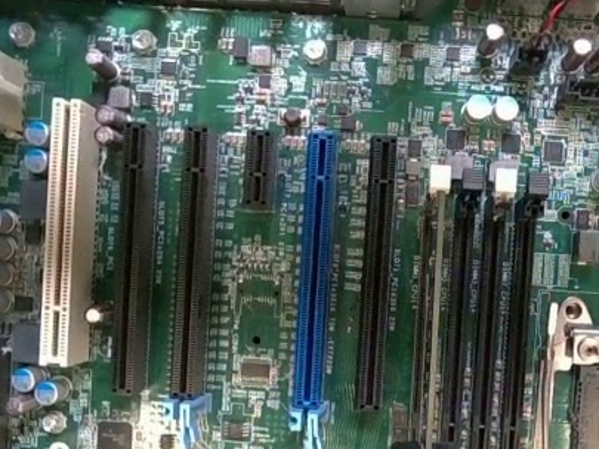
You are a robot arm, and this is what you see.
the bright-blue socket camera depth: 19 cm
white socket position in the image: 65,231
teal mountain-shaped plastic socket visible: no
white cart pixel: not in frame
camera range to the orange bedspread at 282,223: not in the image
